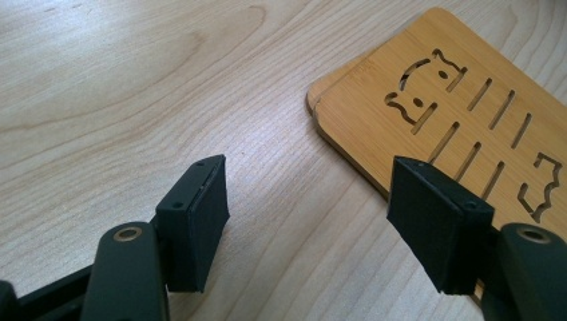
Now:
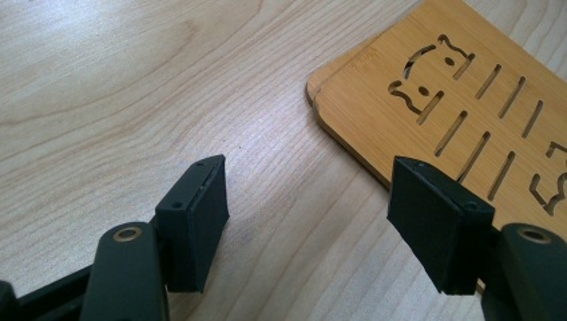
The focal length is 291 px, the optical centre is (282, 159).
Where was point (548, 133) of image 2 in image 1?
[536, 144]
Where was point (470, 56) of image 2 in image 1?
[462, 70]
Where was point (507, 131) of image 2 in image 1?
[497, 142]
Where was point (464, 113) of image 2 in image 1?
[456, 123]
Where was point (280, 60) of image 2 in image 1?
[282, 71]
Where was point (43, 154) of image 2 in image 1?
[56, 157]
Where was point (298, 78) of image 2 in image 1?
[299, 88]
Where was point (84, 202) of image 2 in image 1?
[95, 203]
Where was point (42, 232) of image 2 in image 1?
[54, 231]
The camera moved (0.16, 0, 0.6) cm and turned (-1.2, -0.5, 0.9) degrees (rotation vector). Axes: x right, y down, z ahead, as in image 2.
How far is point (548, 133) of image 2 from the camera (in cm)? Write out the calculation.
In image 1: (536, 144)
Lens distortion: small
Without the rotation = (536, 144) rotated by (1.2, 0.5, -0.9) degrees = (541, 134)
Parallax in x = 541 - 548 = -7 px, too small to triangulate
Estimated depth ≈ 15.0 cm
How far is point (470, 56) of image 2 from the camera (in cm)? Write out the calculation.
In image 1: (462, 70)
Lens distortion: small
Without the rotation = (462, 70) rotated by (1.2, 0.5, -0.9) degrees = (465, 60)
Parallax in x = 465 - 470 = -5 px, too small to triangulate
Estimated depth ≈ 16.4 cm
